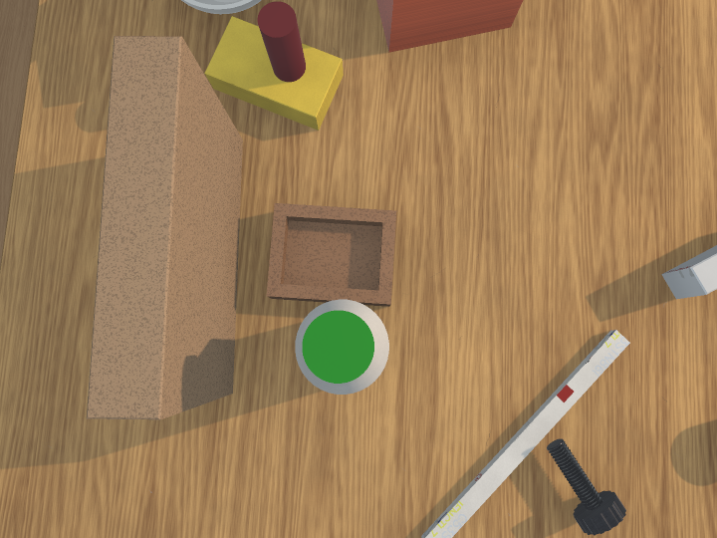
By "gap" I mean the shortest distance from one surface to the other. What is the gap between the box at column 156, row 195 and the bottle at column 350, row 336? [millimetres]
About 51 millimeters.
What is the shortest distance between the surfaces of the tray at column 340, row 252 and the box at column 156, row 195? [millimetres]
About 23 millimeters.
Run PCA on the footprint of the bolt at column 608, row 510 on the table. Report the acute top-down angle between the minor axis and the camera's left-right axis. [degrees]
About 28°.
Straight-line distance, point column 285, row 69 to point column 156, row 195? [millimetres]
About 147 millimeters.
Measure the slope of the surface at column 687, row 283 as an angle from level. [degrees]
About 90°.
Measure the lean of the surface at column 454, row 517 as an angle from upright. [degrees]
About 90°.
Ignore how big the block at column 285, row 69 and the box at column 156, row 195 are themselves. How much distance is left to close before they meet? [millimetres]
About 26 millimeters.
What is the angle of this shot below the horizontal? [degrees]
About 82°.
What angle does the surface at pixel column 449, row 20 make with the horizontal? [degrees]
About 90°.
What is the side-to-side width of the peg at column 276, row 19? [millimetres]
About 22 millimeters.
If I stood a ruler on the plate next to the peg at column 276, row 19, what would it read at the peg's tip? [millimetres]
About 54 millimeters.
